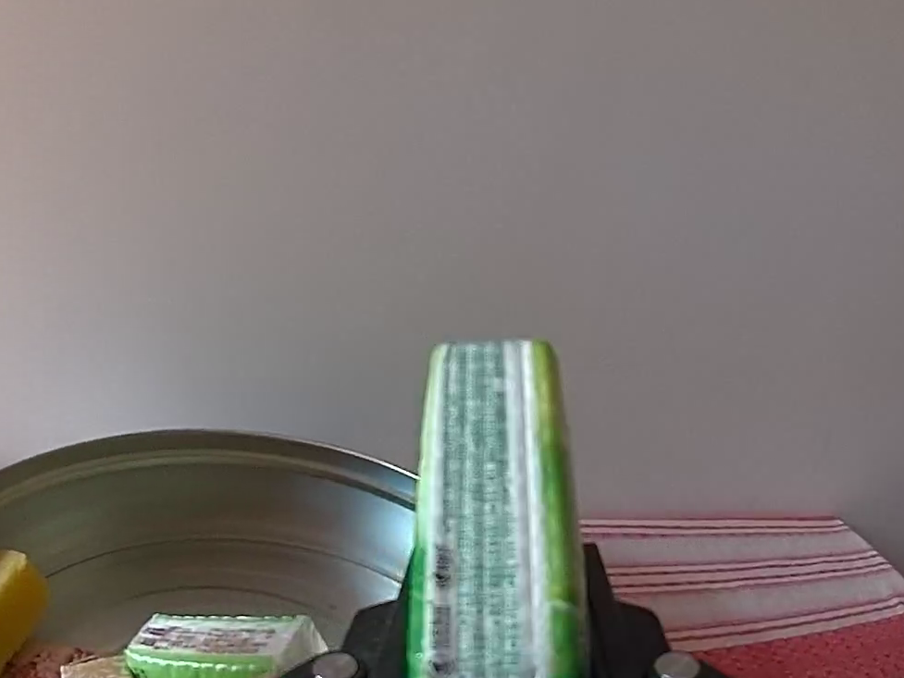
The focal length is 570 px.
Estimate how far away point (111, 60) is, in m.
0.198
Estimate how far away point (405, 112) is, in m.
0.242
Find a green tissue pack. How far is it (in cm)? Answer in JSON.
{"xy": [494, 525], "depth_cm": 8.7}
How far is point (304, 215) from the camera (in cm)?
25.5
